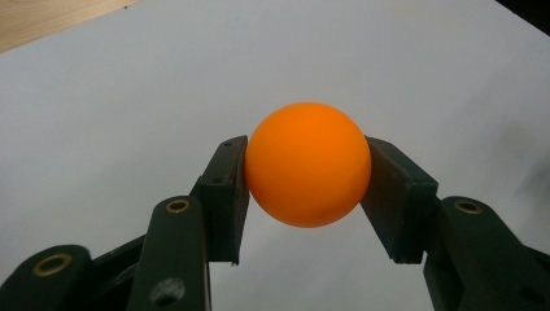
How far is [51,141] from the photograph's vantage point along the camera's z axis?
0.202m

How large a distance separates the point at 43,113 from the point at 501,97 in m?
0.422

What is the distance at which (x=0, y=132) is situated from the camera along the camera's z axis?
0.654 ft

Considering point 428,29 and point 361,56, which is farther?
point 428,29

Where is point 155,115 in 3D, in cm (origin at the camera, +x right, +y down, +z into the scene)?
(-9.5, -3.2, 22.3)

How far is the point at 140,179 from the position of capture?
7.88 inches

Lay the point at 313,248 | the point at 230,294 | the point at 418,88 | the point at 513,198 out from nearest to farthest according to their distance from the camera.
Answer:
the point at 230,294 → the point at 313,248 → the point at 513,198 → the point at 418,88

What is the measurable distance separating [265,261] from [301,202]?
0.121 metres

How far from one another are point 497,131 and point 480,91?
4.8cm

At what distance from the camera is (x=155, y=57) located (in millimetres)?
247

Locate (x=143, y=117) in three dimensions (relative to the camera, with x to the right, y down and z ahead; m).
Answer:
(-0.104, -0.030, 0.221)

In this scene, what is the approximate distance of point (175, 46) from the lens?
256 mm

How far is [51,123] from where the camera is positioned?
207mm

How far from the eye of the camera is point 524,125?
283 mm

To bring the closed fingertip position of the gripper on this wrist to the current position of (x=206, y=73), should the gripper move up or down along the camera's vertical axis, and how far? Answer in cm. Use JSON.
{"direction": "up", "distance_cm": 7.5}

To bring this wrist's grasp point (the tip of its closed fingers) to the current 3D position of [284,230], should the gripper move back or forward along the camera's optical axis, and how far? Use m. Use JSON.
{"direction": "forward", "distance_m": 0.089}

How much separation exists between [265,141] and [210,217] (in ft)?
0.092

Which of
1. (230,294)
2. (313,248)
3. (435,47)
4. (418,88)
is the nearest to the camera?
(230,294)

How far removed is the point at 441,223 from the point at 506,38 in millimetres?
393

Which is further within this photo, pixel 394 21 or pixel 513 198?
pixel 394 21

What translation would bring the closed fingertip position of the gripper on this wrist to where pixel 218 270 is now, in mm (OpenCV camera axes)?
(-47, 73, 71)

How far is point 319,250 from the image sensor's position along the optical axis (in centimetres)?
19.8

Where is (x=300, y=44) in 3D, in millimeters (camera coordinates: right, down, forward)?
(25, -111, 282)

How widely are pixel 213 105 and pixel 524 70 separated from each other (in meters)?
0.349

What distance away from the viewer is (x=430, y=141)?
0.256 metres

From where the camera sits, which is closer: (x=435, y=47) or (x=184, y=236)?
(x=184, y=236)

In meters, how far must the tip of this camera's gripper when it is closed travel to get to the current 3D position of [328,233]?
0.111
